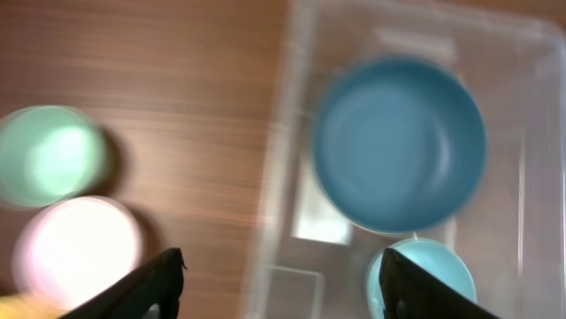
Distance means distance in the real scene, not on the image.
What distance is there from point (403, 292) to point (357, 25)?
1.369 ft

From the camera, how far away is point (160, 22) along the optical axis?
16.05 inches

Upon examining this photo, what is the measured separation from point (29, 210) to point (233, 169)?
0.26m

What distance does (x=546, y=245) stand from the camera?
0.37 meters

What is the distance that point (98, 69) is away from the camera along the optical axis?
39.4 cm

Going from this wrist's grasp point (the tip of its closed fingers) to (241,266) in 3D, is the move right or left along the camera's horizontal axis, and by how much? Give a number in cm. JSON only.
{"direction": "left", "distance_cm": 5.2}

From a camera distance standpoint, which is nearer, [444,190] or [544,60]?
[444,190]

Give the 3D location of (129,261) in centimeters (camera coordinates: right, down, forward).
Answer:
(-18.9, 12.4, 34.7)

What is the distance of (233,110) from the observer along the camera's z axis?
39.0 cm

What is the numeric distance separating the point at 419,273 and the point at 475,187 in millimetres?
300

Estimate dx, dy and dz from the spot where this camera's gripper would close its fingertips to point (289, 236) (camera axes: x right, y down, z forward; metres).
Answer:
(0.008, 0.063, 0.270)

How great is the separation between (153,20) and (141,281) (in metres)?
0.44

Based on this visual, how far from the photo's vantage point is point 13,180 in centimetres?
35.3

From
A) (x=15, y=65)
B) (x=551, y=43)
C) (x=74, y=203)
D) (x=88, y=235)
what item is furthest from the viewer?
(x=551, y=43)

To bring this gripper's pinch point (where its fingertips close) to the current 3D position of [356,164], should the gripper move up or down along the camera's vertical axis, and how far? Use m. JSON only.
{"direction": "up", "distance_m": 0.028}

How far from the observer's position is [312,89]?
398mm

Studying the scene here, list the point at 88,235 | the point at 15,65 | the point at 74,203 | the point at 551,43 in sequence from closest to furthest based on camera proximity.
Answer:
the point at 74,203
the point at 88,235
the point at 15,65
the point at 551,43

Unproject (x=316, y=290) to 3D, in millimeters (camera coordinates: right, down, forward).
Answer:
(40, 161, 356)

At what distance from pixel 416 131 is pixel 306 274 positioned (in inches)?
8.97

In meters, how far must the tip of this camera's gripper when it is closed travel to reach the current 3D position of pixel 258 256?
0.28

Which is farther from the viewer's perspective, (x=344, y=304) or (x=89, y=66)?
(x=89, y=66)

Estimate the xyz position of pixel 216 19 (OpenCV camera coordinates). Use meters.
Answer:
(-0.098, -0.203, 0.411)

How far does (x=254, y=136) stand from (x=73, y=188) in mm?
241

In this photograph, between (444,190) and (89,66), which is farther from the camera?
(89,66)

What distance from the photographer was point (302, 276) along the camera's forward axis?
35.8cm

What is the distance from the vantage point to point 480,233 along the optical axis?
37.3 centimetres

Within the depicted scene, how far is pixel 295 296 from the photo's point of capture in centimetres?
35.4
